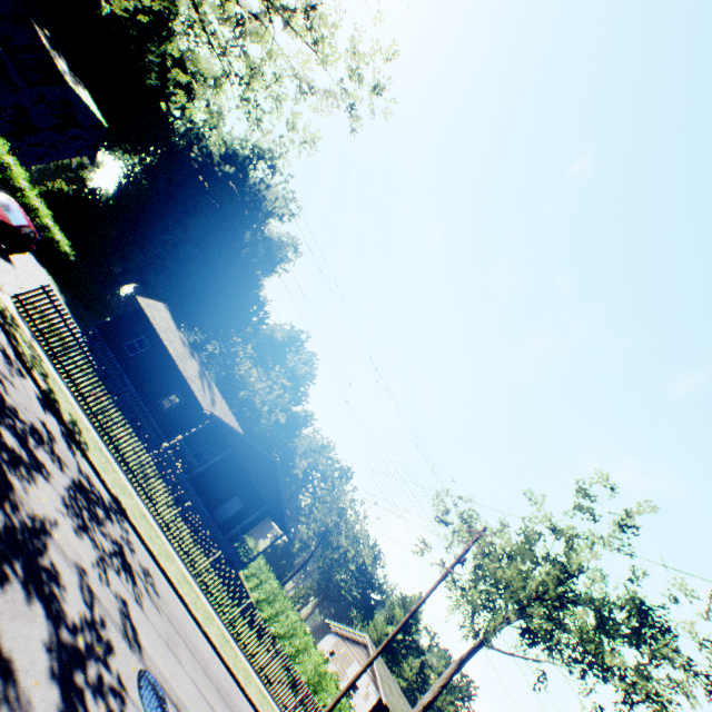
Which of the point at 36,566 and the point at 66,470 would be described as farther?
the point at 66,470

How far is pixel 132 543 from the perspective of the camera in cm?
980

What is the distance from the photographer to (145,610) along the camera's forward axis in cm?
789

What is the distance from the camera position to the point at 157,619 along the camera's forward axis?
8250mm

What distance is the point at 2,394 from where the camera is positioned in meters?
7.48

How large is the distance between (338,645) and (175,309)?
203 ft

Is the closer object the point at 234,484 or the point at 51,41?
the point at 234,484

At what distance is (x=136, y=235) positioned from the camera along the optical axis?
4897 cm

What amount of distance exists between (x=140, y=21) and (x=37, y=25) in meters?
32.6

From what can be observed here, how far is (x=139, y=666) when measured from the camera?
621 centimetres

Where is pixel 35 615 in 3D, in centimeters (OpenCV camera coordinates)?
(-406, 328, 450)

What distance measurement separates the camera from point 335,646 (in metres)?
37.2

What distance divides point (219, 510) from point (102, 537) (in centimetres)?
2346

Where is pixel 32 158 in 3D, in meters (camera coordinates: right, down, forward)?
(-32.71, -19.99, 36.03)

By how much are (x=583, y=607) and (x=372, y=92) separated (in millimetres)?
35120

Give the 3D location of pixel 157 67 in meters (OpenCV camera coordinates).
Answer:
(-29.56, -42.98, 53.00)

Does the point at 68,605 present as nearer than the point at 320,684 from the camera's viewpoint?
Yes

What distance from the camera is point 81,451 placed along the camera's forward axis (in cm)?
1023

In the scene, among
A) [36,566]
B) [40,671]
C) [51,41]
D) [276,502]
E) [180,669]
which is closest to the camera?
[40,671]

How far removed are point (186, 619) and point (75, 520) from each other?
17.7ft

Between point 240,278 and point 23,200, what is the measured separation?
100 feet

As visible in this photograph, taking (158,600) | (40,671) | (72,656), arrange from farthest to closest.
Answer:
(158,600) > (72,656) > (40,671)

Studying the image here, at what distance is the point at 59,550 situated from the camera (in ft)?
19.6
